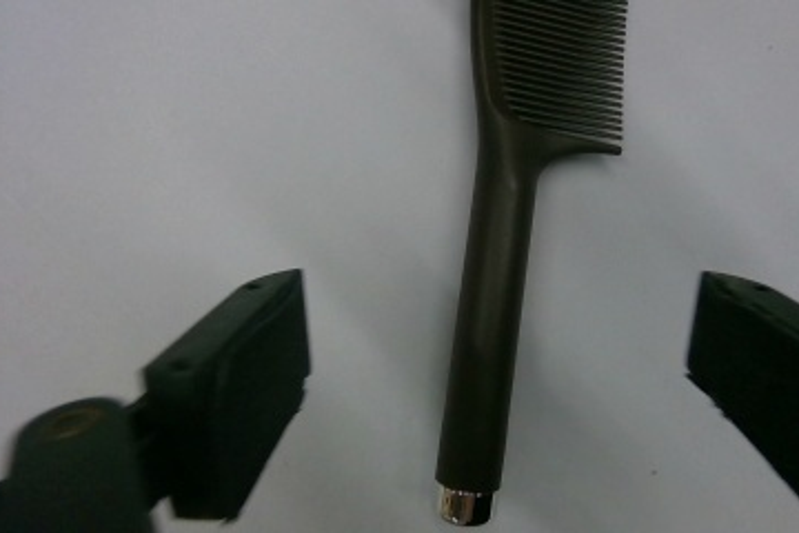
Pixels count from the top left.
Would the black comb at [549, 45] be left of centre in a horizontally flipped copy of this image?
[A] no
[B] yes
B
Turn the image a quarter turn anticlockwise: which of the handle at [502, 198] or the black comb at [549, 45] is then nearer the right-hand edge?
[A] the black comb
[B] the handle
B
